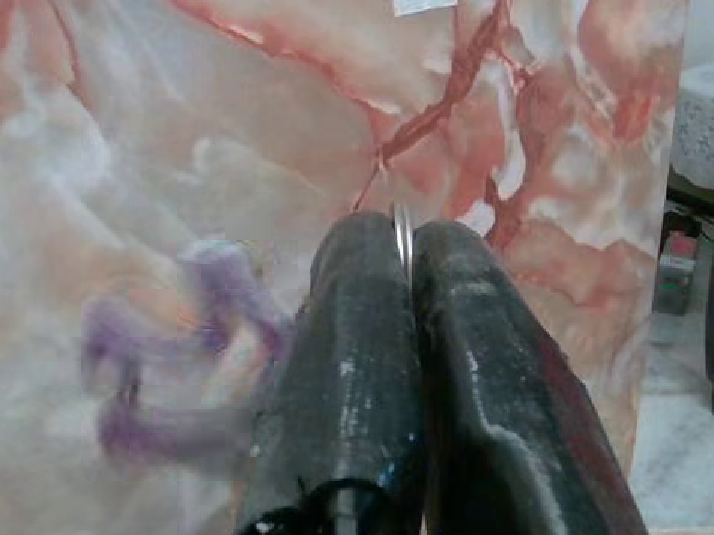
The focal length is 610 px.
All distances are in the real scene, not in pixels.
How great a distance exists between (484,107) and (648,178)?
152mm

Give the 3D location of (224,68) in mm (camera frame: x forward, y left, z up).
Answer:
(205, 45, 68)

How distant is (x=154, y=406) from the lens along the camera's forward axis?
0.239 metres

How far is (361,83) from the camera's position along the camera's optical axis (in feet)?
0.774

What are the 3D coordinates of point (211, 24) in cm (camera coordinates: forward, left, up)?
(19.8, 4.8, 8.0)

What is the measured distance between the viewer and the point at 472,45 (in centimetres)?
25.8

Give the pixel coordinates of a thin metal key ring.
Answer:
(400, 223)

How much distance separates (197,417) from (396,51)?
17.0 centimetres

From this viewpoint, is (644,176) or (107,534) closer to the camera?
(107,534)

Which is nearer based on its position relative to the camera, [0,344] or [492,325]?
[492,325]

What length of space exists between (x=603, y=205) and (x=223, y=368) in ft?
0.775

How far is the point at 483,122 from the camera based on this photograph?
27.7cm

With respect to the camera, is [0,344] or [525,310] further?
[0,344]

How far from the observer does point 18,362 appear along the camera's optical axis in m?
0.206

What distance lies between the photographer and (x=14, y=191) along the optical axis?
186 mm

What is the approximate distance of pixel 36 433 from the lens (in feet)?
0.719

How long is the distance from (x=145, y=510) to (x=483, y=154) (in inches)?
8.58

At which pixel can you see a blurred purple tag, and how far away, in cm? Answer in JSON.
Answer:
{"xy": [114, 337], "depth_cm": 22.0}

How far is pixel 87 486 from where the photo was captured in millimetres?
239
